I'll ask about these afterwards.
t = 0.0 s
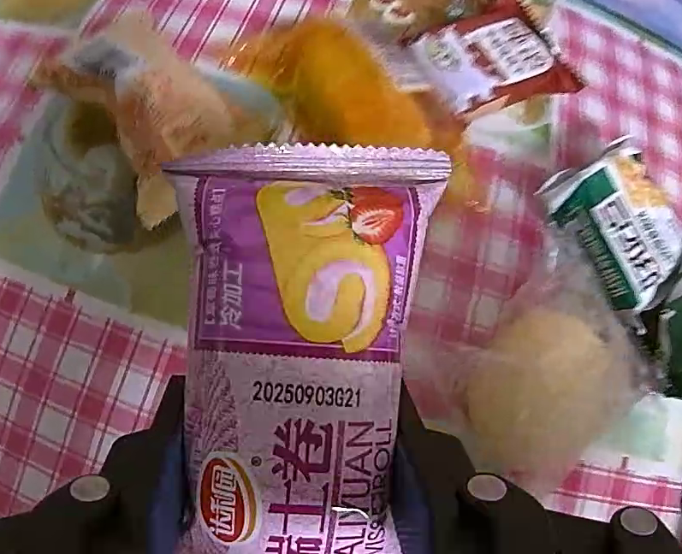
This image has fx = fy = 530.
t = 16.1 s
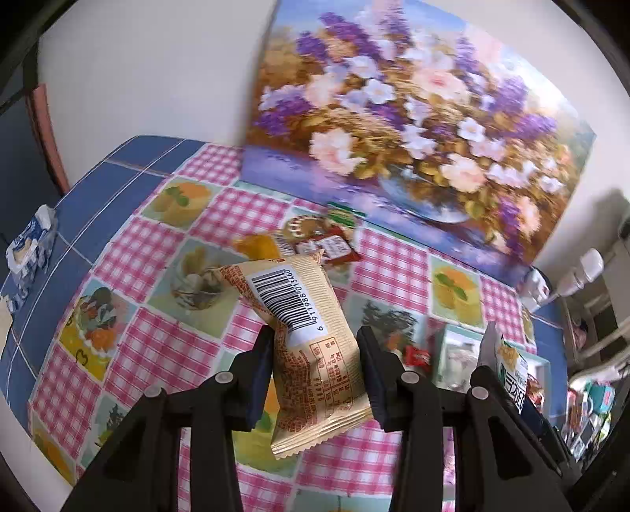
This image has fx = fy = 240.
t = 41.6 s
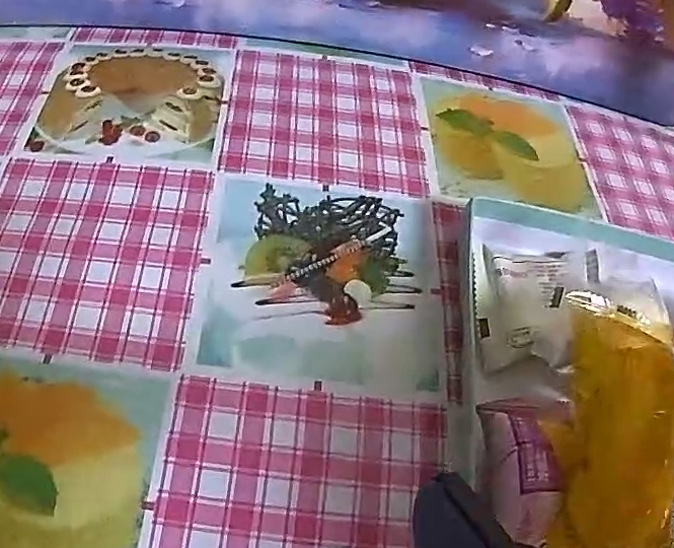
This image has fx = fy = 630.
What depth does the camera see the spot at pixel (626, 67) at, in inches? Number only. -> 17.2
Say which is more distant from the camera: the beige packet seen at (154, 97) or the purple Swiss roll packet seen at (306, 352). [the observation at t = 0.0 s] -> beige packet
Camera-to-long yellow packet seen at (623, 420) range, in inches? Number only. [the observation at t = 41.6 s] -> 8.1
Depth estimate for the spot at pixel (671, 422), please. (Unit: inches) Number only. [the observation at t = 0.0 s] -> 8.2
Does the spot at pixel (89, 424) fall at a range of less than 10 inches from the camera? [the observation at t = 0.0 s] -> Yes
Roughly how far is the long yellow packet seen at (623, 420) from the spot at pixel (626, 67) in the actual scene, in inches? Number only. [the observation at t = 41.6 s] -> 13.3
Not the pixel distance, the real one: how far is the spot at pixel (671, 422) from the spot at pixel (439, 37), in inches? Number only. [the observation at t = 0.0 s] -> 8.3
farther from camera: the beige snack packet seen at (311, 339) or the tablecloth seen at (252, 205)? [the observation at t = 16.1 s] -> tablecloth
